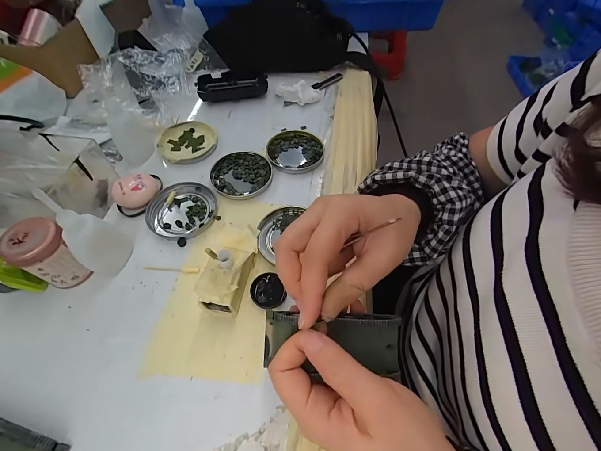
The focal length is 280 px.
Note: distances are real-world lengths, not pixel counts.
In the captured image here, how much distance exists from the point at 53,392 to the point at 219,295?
156 mm

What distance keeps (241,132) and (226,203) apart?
182 mm

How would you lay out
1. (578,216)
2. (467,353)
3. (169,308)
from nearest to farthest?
(578,216)
(467,353)
(169,308)

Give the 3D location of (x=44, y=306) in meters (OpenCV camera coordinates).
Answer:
(-0.249, 0.079, 0.274)

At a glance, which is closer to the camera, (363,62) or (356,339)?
(356,339)

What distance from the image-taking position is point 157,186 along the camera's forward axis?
346 mm

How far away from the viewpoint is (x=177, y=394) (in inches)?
9.30

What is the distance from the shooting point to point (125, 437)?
0.718 feet

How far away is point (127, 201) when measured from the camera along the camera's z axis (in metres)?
0.33

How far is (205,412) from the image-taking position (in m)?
0.23

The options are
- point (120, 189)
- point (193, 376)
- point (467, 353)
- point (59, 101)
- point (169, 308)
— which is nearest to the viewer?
point (467, 353)

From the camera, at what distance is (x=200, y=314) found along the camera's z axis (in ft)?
0.89

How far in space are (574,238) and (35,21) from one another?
0.68 m

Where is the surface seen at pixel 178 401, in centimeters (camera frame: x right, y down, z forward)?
(-10.2, 14.6, 23.4)

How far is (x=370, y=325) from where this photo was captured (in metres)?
0.20

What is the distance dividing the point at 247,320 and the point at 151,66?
1.451 feet

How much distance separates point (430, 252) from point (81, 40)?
0.61 metres

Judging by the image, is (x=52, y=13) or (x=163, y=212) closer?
(x=163, y=212)

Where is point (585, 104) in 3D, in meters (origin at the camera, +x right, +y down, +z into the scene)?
(0.196, -0.083, 0.193)

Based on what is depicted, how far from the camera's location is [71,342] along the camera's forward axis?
0.26 m

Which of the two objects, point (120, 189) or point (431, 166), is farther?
point (120, 189)

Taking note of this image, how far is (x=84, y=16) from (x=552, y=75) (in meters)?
2.68

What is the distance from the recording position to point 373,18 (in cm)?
58.5
